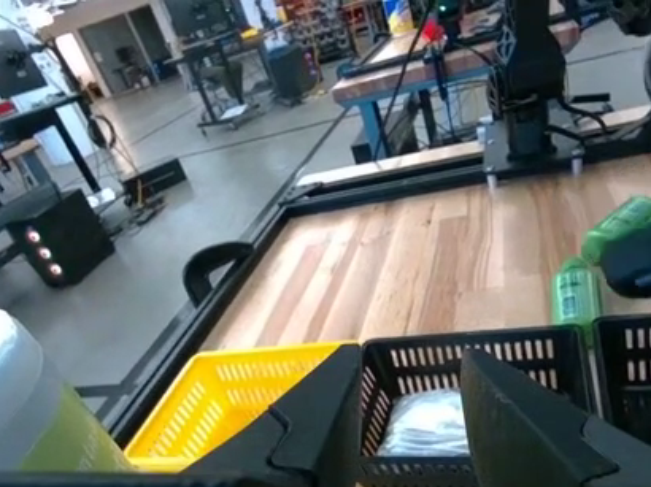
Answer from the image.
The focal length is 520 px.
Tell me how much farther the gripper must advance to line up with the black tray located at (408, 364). 239 millimetres
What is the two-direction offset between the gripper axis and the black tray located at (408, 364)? right by 19 millimetres, down by 124 millimetres
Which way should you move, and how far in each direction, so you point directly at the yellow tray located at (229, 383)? left by 127 millimetres, down by 164 millimetres
